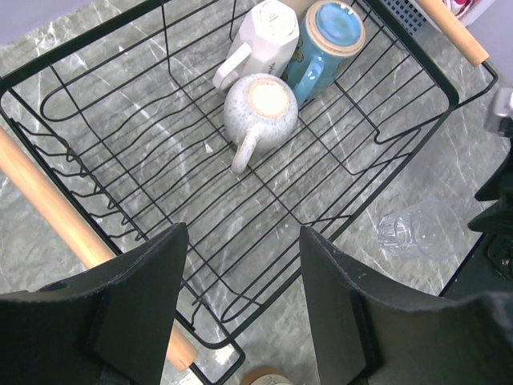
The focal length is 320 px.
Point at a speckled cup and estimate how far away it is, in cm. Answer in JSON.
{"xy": [260, 104], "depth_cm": 37.6}
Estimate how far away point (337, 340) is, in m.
0.08
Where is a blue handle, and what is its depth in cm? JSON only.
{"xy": [303, 88], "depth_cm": 40.6}
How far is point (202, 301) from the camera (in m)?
0.41
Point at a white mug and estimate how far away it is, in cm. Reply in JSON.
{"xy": [264, 44], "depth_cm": 37.5}
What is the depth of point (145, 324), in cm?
9.5
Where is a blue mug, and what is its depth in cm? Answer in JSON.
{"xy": [332, 31], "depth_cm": 38.8}
